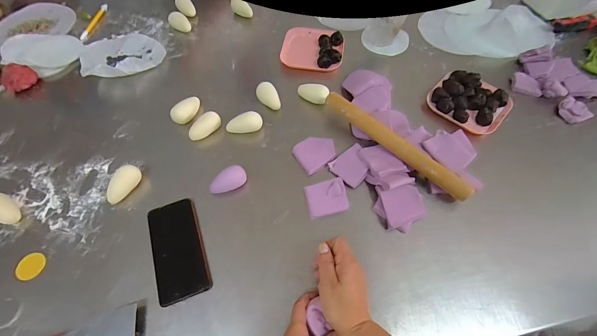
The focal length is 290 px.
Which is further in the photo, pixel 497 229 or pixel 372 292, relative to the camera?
pixel 497 229

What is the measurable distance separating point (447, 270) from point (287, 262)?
0.831ft

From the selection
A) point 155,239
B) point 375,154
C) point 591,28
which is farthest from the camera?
point 591,28

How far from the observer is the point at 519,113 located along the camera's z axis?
0.625 metres

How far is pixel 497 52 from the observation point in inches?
28.56

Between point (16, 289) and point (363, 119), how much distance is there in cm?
62.0

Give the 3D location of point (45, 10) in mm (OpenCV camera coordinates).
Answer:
(-707, -439, 799)

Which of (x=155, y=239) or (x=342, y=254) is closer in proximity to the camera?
(x=342, y=254)

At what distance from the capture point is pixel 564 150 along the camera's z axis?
57.3cm

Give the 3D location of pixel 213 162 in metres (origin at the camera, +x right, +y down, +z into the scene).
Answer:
(-0.164, -0.010, 0.552)

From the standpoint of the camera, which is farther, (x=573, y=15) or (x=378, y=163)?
(x=573, y=15)

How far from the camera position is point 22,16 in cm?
79.3

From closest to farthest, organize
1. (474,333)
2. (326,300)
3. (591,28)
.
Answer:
(326,300)
(474,333)
(591,28)

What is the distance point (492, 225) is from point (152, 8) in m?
0.996

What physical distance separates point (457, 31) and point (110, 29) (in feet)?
3.024

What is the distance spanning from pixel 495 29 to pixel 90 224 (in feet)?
3.368

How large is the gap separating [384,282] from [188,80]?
23.29 inches

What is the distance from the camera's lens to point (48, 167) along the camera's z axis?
0.543 m

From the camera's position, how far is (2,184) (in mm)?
521

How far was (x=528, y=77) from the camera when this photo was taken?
0.660 meters

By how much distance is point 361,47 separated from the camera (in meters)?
0.736

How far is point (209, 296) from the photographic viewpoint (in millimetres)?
423

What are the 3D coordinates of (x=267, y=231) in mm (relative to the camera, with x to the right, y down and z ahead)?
(-51, 105, 474)
